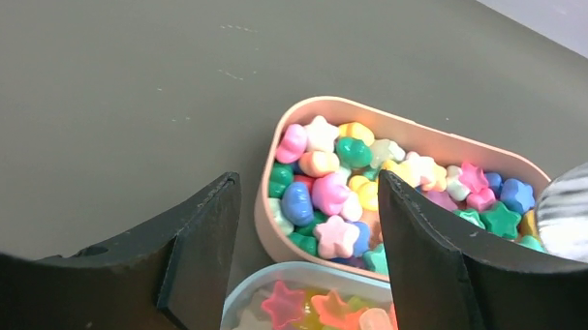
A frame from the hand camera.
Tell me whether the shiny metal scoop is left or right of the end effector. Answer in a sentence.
The lateral correction needed for the shiny metal scoop is to the right.
